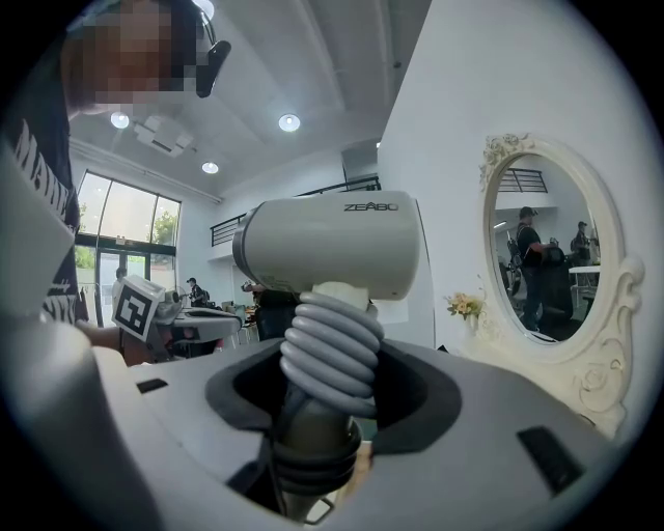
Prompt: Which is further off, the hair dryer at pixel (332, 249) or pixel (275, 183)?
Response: pixel (275, 183)

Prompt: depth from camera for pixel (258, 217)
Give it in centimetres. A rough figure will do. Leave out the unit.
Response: 10

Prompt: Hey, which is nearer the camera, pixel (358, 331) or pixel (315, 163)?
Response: pixel (358, 331)

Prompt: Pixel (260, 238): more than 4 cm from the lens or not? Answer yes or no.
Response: yes

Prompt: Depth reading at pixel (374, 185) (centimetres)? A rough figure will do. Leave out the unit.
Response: 371

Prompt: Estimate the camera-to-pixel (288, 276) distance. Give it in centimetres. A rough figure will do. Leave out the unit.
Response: 10

